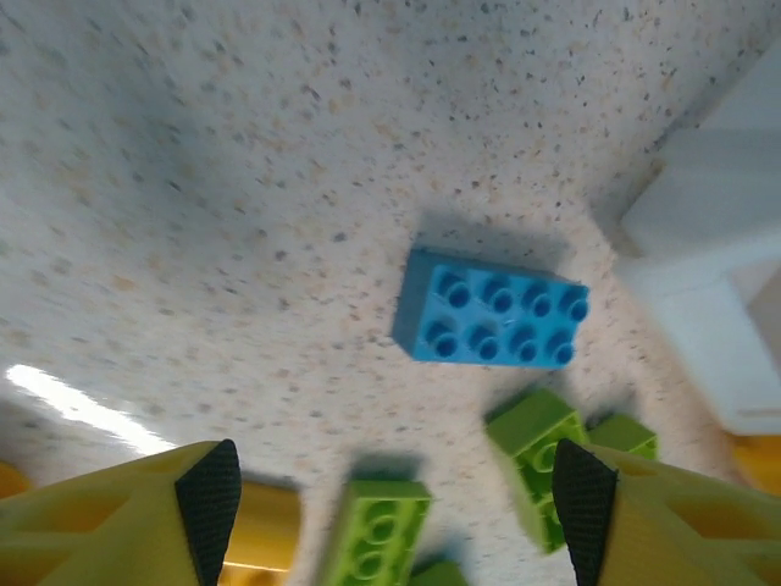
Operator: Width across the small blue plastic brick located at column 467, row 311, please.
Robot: 3.2cm
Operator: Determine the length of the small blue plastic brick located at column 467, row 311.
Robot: 6.4cm
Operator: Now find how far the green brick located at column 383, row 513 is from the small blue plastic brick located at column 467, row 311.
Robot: 8.1cm
